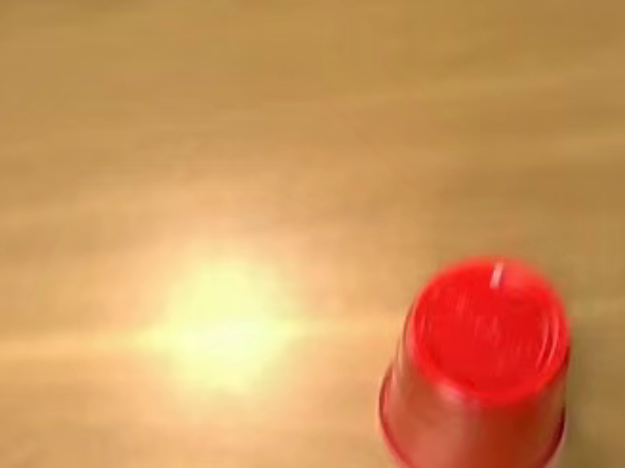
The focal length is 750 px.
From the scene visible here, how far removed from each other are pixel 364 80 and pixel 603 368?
232 mm

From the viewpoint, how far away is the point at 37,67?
52.9 cm

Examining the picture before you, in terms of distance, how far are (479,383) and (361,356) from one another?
0.425 ft

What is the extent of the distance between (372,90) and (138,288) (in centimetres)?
19.3

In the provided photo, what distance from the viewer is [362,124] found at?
0.472 m

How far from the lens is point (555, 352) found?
277 millimetres

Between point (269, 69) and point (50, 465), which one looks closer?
point (50, 465)

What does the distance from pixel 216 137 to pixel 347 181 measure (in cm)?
9.2

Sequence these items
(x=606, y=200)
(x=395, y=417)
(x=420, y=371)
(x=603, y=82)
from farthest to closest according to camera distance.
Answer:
1. (x=603, y=82)
2. (x=606, y=200)
3. (x=395, y=417)
4. (x=420, y=371)

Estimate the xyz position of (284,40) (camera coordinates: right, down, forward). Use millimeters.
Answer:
(-18, -130, 513)

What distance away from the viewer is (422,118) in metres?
0.469

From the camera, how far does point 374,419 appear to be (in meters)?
0.382

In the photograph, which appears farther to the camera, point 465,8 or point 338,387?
point 465,8

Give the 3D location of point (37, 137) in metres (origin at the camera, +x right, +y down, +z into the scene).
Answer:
(-0.181, -0.063, 0.499)

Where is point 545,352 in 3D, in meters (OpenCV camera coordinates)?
(0.089, 0.045, 0.279)

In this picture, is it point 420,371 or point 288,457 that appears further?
point 288,457

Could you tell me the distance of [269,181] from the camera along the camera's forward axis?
18.13 inches

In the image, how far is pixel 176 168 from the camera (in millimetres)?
474

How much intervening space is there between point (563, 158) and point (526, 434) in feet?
0.654

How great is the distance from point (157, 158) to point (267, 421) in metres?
0.188

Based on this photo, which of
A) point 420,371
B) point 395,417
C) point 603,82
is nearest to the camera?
point 420,371

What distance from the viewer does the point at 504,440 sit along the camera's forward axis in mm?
299

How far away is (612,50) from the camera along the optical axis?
1.562ft
